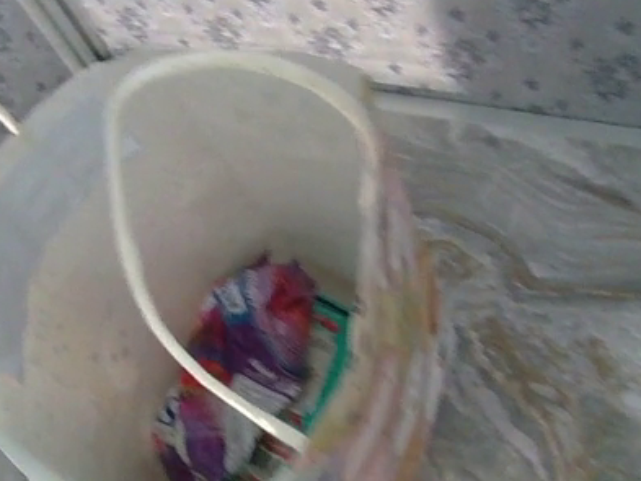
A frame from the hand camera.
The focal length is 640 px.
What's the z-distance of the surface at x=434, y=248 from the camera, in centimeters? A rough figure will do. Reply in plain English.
The estimated depth of the surface at x=434, y=248 from the camera is 50 centimeters.
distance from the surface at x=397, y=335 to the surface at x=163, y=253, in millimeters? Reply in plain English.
The straight-line distance between the surface at x=397, y=335 and the surface at x=163, y=253 is 156 millimeters.
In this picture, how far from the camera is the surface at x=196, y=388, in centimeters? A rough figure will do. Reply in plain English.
Relative to the camera, the surface at x=196, y=388 sits at a depth of 34 centimeters.
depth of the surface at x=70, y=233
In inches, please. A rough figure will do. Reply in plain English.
The range from the camera to the surface at x=70, y=233 is 12 inches.
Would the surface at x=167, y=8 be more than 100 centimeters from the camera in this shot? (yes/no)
No
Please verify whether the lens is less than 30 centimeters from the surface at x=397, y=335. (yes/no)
Yes
